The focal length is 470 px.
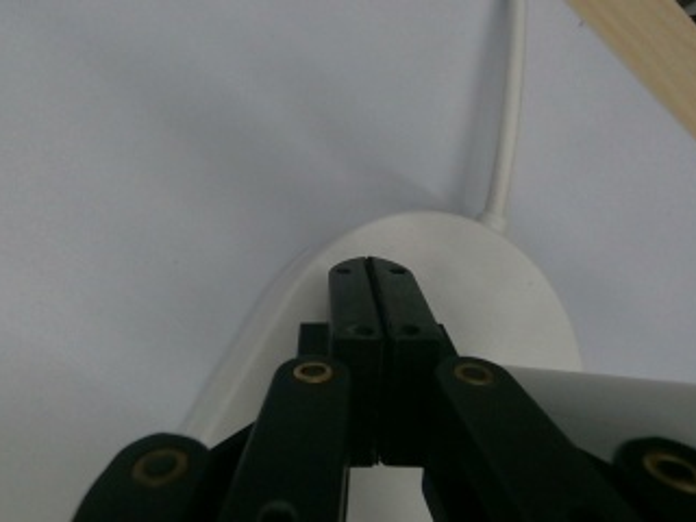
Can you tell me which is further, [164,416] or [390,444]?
[164,416]

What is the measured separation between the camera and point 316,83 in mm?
156

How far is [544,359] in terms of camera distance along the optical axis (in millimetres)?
137

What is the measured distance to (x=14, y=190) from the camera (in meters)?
0.12

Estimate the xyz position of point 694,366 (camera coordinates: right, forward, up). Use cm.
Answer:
(14.8, 21.2, -4.5)

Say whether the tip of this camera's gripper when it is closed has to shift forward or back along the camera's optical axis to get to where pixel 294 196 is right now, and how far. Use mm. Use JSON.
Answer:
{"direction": "forward", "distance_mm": 35}

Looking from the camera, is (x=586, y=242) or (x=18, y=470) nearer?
(x=18, y=470)

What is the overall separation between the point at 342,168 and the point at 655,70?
0.571ft

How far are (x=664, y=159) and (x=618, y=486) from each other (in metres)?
0.21

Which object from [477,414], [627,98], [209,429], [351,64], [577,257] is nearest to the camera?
[477,414]

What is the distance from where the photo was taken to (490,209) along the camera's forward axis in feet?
0.55

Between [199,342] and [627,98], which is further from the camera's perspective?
[627,98]

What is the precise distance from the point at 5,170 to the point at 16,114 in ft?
0.05

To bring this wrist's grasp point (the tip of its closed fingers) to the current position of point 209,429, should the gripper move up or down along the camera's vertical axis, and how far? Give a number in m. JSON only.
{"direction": "down", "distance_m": 0.029}

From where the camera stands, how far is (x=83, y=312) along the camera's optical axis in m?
0.12

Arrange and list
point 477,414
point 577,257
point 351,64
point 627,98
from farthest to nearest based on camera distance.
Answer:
point 627,98, point 577,257, point 351,64, point 477,414

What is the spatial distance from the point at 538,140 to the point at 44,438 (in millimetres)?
193

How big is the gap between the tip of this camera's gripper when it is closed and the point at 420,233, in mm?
24

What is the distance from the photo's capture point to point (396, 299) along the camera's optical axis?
0.292 feet

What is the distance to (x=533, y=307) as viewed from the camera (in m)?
0.14

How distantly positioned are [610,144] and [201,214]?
17.4cm

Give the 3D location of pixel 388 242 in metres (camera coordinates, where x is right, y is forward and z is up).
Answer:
(0.010, 0.119, 0.005)

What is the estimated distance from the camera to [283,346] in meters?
0.10

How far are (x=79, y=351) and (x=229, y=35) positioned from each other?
0.341ft

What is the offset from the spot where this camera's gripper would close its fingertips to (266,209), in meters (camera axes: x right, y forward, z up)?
(-0.026, 0.030, 0.022)

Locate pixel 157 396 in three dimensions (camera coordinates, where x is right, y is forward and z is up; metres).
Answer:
(-0.051, 0.124, -0.037)

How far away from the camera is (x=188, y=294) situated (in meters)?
0.13
